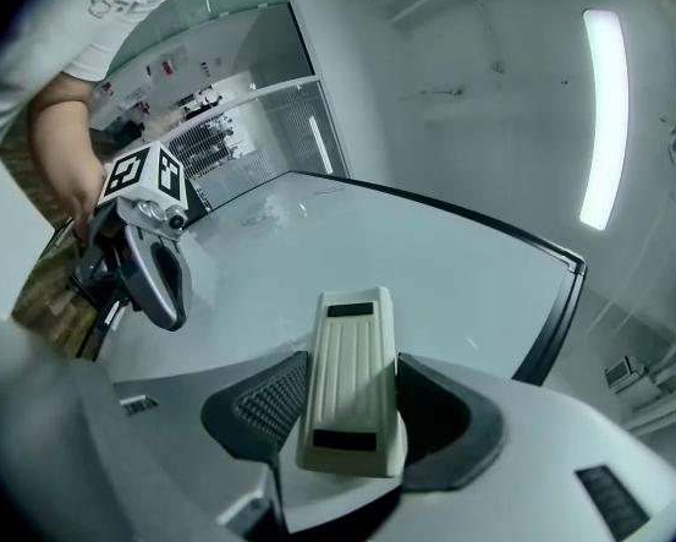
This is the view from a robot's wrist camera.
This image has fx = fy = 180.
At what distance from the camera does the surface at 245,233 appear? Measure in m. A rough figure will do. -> 0.43
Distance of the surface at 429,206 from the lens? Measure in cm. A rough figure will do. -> 26
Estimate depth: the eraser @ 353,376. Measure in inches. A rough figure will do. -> 4
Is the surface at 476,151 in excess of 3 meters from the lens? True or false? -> false
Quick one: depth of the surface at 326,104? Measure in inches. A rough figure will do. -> 54
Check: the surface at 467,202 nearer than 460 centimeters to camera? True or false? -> true
